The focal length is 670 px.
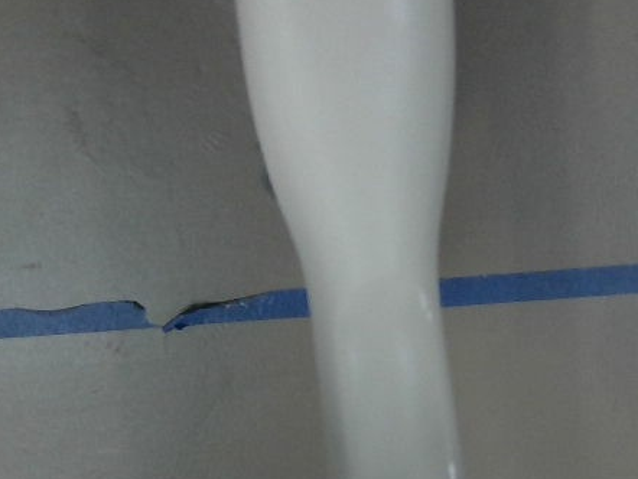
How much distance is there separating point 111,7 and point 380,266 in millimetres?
116

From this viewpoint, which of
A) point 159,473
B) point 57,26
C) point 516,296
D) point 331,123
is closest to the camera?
point 331,123

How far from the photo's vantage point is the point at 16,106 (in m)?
0.19

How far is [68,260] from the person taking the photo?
0.675 ft

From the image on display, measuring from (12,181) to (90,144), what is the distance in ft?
0.09

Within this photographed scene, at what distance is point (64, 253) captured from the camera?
0.20 metres

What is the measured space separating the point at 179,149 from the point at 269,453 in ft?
0.35

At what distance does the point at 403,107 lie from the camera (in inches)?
4.61

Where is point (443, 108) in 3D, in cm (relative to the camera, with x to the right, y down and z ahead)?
(2.3, -2.4, 12.5)

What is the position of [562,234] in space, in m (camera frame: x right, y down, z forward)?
(0.074, -0.002, 0.201)

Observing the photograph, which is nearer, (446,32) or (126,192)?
(446,32)

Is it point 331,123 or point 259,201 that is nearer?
point 331,123

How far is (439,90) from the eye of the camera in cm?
12.3

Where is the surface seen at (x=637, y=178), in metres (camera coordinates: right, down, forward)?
(0.094, -0.018, 0.195)

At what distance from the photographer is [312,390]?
0.22 meters

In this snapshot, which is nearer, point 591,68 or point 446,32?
point 446,32

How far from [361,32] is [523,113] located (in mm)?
90

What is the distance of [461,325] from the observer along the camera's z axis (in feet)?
0.69

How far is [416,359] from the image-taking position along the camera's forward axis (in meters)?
0.11

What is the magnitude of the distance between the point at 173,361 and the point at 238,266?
40mm

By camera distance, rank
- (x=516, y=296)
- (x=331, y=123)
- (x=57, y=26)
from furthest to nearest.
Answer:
1. (x=516, y=296)
2. (x=57, y=26)
3. (x=331, y=123)

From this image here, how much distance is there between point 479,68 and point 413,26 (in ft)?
0.24

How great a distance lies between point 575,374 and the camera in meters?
0.22
